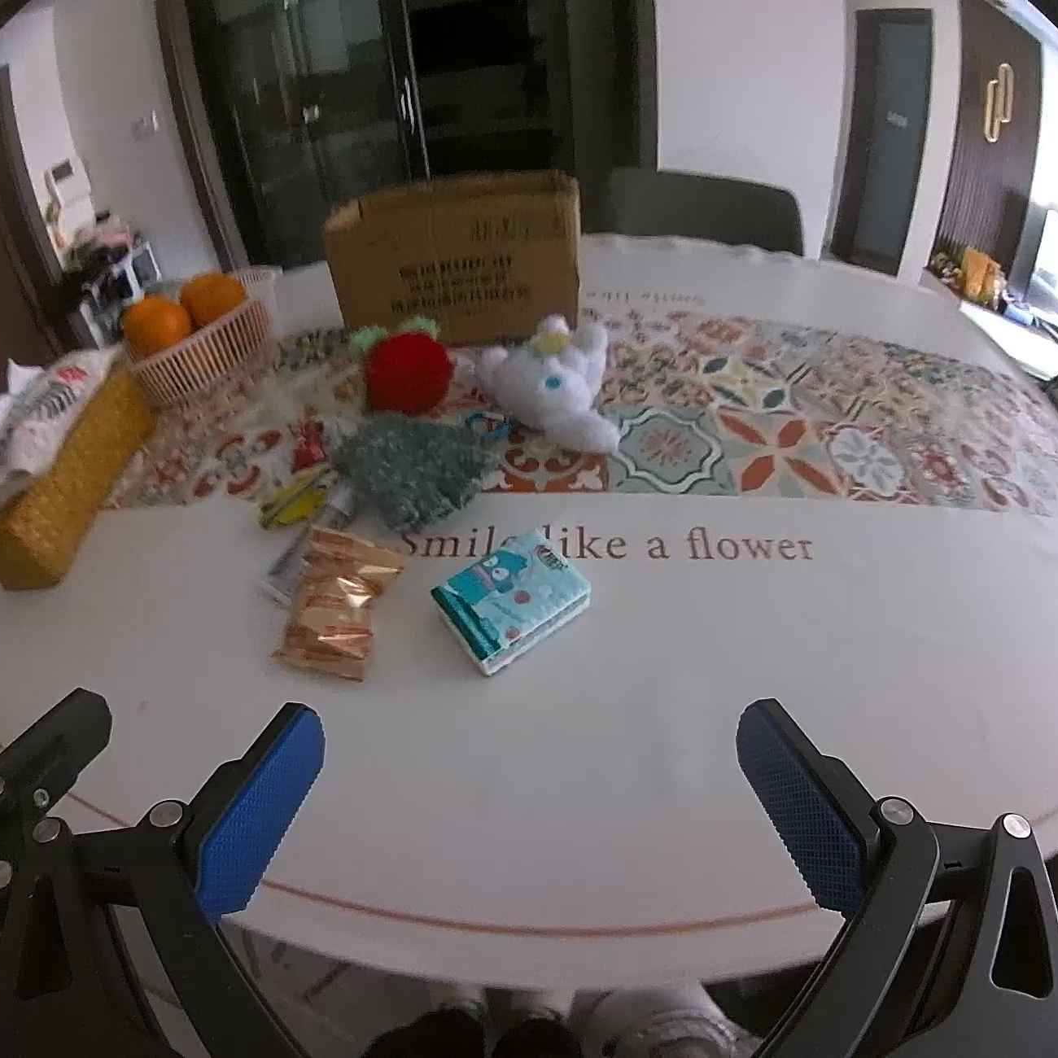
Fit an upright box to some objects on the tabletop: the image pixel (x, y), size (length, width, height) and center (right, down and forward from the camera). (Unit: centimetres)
- copper foil snack packet: [329, 628], [7.7, 6.1, 3.4], [-11.0, 4.5, 27.4] cm
- gray-green plush toy: [416, 474], [11.9, 8.8, 3.8], [-7.8, -4.3, 34.2] cm

